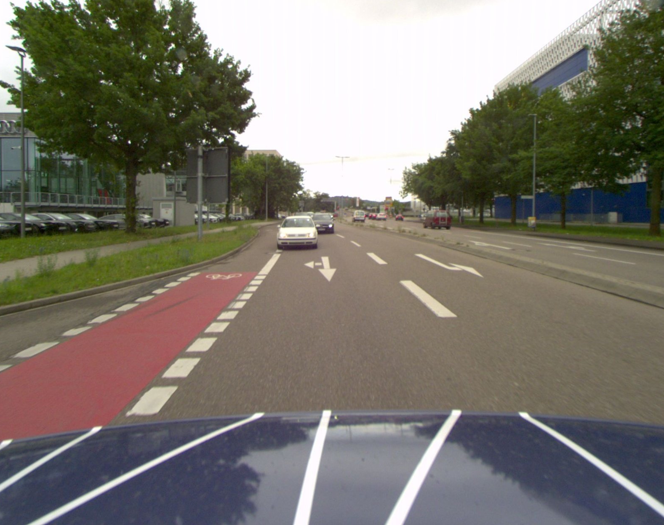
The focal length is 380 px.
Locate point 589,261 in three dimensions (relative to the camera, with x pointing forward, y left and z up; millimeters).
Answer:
(13024, -8599, 83)

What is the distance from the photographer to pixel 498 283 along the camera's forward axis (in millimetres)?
8761

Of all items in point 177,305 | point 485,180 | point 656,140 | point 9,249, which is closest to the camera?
point 177,305

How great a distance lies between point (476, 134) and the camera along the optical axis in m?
42.4

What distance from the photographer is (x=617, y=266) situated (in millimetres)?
11814

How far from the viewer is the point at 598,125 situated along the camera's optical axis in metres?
26.1

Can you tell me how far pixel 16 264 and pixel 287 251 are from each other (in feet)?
30.5

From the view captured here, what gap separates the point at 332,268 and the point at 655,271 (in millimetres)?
9003

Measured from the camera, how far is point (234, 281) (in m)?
9.83

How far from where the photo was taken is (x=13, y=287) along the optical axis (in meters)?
8.15

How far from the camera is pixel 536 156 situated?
32706 mm

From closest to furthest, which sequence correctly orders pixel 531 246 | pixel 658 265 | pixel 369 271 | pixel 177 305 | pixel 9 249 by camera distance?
pixel 177 305, pixel 369 271, pixel 658 265, pixel 9 249, pixel 531 246

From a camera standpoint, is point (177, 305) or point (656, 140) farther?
point (656, 140)

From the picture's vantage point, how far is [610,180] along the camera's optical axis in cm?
2916

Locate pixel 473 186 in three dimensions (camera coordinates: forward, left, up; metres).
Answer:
(53.61, -19.92, 10.88)

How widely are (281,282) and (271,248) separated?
8.93m

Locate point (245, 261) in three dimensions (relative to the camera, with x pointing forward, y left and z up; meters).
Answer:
(13.71, 3.10, 0.08)

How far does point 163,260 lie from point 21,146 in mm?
9989

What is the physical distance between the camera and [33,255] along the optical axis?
43.7ft

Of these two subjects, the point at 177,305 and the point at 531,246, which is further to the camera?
the point at 531,246

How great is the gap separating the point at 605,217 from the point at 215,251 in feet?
175

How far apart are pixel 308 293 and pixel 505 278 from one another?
4.74 metres

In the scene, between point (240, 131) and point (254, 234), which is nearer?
point (240, 131)
